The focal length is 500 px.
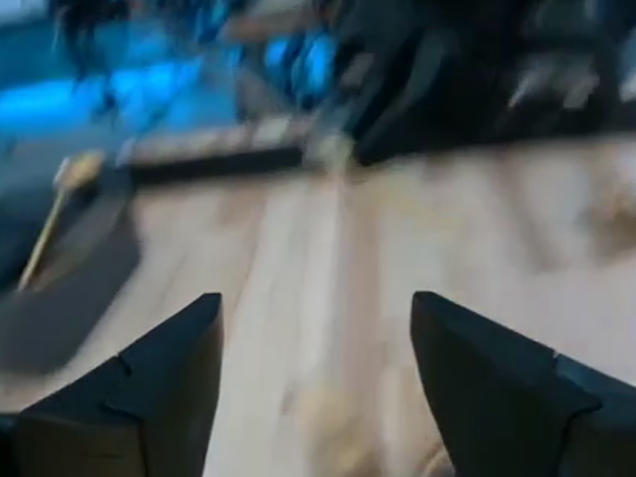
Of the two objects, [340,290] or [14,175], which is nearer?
[340,290]

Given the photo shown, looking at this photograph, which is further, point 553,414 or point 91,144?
point 91,144

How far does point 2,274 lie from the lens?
0.458 metres

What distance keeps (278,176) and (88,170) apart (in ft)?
0.679

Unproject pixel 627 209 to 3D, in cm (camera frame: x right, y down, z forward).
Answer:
(24.1, -2.3, 41.3)

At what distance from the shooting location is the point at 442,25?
0.888ft

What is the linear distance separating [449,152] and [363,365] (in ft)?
1.030

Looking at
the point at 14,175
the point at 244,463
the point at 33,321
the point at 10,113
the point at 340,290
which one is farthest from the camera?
the point at 10,113

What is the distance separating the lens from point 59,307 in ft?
1.128

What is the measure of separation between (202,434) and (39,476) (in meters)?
0.053

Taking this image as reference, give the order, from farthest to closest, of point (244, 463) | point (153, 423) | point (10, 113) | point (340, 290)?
1. point (10, 113)
2. point (340, 290)
3. point (244, 463)
4. point (153, 423)

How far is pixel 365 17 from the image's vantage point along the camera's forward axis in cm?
30.3

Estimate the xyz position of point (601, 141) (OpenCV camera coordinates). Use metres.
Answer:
(0.279, -0.097, 0.520)

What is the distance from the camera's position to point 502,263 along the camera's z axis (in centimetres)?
38.3

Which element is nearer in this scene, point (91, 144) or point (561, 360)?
point (561, 360)

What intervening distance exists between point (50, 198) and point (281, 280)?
26.3 cm

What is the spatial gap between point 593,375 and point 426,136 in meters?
0.225

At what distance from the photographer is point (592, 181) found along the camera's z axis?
18.02 inches

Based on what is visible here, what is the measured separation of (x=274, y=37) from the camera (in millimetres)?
1680

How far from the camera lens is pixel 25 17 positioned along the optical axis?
11.165 ft

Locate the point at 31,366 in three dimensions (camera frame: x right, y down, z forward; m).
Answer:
(-0.205, 0.092, 0.341)

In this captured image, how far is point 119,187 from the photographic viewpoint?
0.449 m

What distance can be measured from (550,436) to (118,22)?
3974 millimetres
